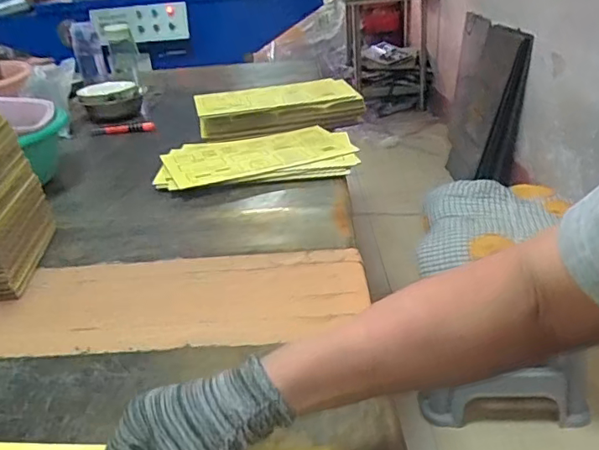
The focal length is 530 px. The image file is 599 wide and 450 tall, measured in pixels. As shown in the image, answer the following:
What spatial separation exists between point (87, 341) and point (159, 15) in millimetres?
1576

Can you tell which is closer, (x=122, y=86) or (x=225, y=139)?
(x=225, y=139)

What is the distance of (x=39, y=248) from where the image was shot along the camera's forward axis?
64.8 cm

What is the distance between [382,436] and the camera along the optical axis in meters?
0.418

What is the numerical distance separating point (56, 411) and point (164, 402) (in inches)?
6.95

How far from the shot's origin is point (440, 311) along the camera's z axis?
1.147 feet

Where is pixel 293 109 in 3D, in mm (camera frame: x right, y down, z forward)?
(-12, -217, 1008)

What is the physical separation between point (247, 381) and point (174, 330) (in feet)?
0.725

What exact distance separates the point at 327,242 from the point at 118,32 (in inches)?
32.27

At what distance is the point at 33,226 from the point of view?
2.126 ft

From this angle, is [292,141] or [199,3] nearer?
[292,141]

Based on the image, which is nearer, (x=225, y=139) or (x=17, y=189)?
(x=17, y=189)

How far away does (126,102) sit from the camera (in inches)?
44.23

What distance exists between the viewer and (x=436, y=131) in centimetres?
267.7

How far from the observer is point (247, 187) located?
2.680 ft

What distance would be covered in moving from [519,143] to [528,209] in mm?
758

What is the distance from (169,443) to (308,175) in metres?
0.568

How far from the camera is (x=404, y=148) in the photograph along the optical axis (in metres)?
2.601

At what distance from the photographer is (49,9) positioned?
1.662m

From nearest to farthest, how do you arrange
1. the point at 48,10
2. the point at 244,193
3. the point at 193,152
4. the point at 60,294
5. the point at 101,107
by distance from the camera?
1. the point at 60,294
2. the point at 244,193
3. the point at 193,152
4. the point at 101,107
5. the point at 48,10

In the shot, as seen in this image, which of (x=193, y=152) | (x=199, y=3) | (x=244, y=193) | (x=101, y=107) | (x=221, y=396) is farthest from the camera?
(x=199, y=3)

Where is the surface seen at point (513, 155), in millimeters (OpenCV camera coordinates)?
(726, -234, 1811)

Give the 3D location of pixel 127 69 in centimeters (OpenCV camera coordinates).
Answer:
(-47.1, -42.7, 146.7)
